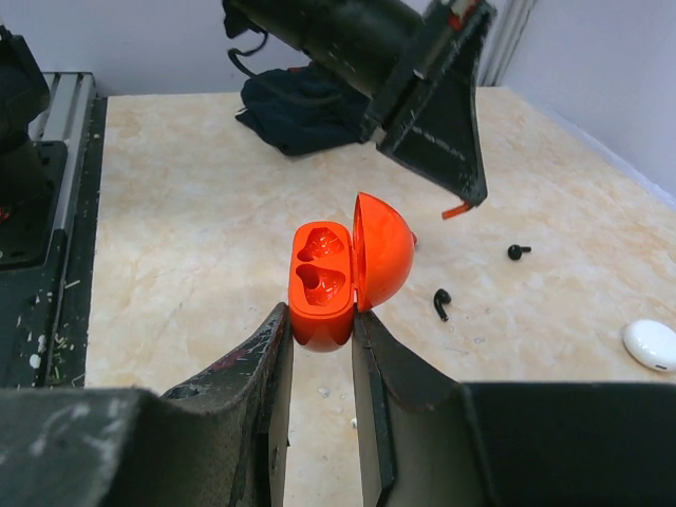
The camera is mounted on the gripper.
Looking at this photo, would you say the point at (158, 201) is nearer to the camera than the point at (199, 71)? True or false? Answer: True.
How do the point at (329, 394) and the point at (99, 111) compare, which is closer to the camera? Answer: The point at (329, 394).
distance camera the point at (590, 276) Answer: ~17.3 inches.
